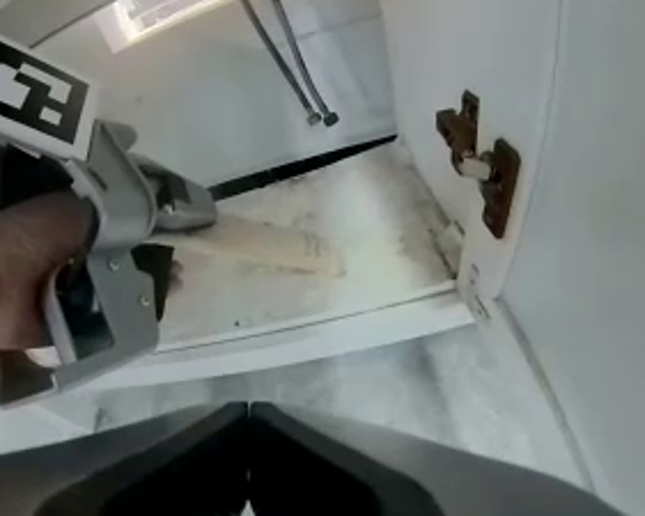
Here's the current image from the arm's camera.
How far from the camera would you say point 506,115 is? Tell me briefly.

It's roughly 172 millimetres from the lens.

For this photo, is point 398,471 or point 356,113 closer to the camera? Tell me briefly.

point 398,471

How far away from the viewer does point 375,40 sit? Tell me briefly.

It's 539 millimetres away.

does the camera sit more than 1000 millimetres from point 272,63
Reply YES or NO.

NO

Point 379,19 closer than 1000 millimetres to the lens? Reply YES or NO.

YES

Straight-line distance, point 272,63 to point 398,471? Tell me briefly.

Around 613 millimetres.

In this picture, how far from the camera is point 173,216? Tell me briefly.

Point 173,216 sits about 191 millimetres away.

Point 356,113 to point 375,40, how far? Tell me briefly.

142 millimetres or so.

